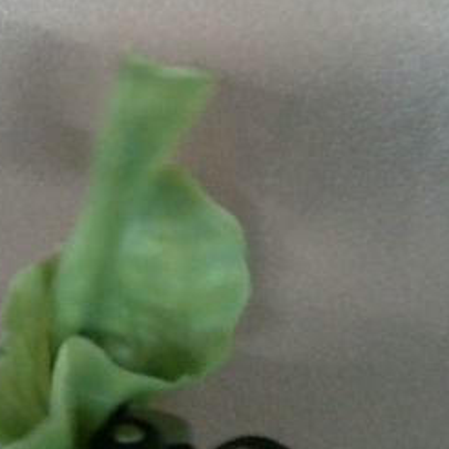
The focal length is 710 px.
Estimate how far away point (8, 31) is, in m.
0.14
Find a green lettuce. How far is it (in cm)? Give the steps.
Position in the image: (128, 314)
Edges: (26, 270), (216, 364)
Apparent size = sqrt((216 - 26)**2 + (364 - 270)**2) = 212 px
Physical size ~ 4.0 cm
Distance = focal length * physical size / apparent size = 710 * 4.0 / 212 = 13.4 cm
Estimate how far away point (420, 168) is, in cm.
14.7
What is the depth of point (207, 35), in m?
0.14
